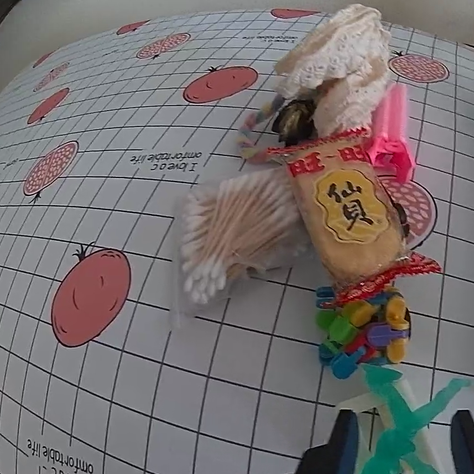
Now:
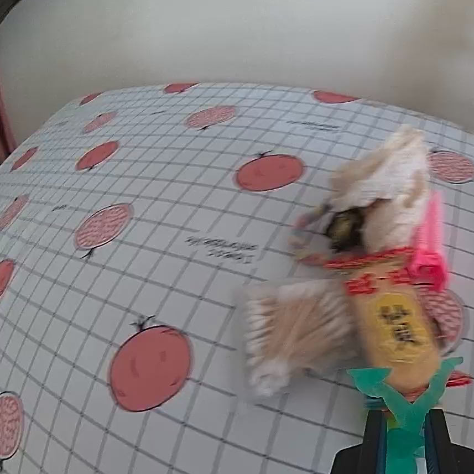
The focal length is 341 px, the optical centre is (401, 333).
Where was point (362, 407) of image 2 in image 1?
[314, 309]
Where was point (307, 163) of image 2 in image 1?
[260, 71]
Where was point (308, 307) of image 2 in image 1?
[249, 198]
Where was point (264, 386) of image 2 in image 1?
[200, 290]
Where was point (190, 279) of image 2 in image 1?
[132, 197]
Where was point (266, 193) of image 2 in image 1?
[215, 103]
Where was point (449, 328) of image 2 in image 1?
[415, 220]
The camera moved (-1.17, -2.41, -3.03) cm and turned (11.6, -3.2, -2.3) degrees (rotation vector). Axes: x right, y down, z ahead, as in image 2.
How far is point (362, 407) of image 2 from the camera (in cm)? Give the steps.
In image 1: (314, 309)
Lens distortion: small
Corrected for the turn = (314, 309) rotated by (-11.6, 3.2, 2.3) degrees = (333, 375)
Disparity in y = 375 - 407 = -32 px
Pixels from centre = 375 - 333 = 42 px
Depth = (focal length · move down - pixels from centre · move ahead) / disparity = (341 · (-2.41) - 42 · (-3.03)) / (-32) = (-821.81 - (-127.26)) / (-32) = -694.55 / (-32) = 21.7 cm
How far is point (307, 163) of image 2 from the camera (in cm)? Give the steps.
In image 1: (260, 71)
Lens distortion: too large to triangulate
Depth ≈ 30.8 cm
